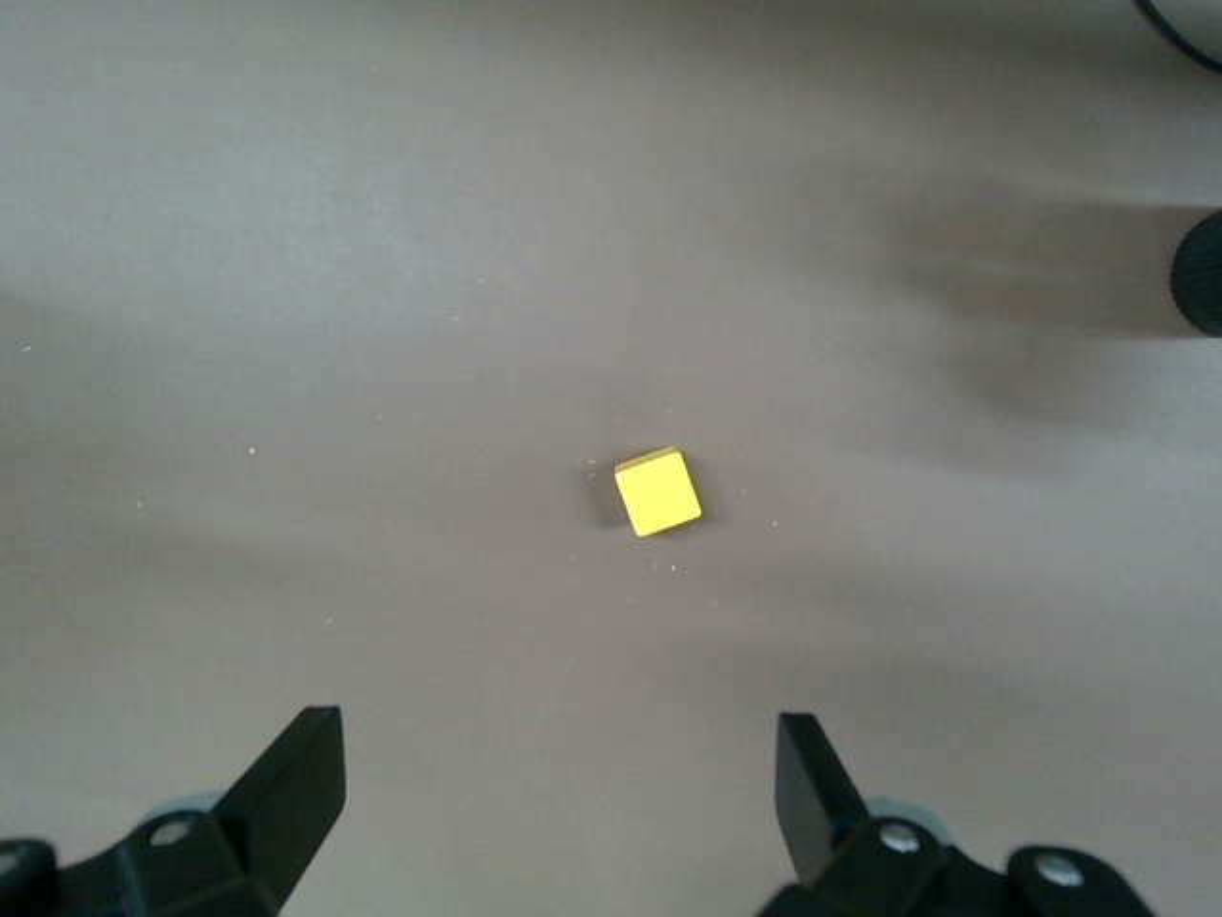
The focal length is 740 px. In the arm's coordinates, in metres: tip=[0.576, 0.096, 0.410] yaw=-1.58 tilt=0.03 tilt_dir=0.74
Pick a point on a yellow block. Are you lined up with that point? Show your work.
Yellow block: at (655, 482)
Where the gripper would land: (609, 489)
Error right in the image ≈ 0.035 m
Error up in the image ≈ 0.010 m
Image right, in the arm's axes = (cos(yaw), sin(yaw)) = (cos(-1.58), sin(-1.58)) = (-0.009, -1.000)
Image up, in the arm's axes = (-sin(yaw), cos(yaw)) = (1.000, -0.009)
Move = error right × image right + error up × image up = 0.035 × (-0.009, -1.000) + 0.010 × (1.000, -0.009) = (0.010, -0.035) m
New position = tip + move = (0.576, 0.096) + (0.010, -0.035) = (0.586, 0.061) m
Distance to move = √(0.010² + (-0.035)²) = 0.036 m
Lined up (within 0.02 m)? 0.036 ≥ 0.02, so no
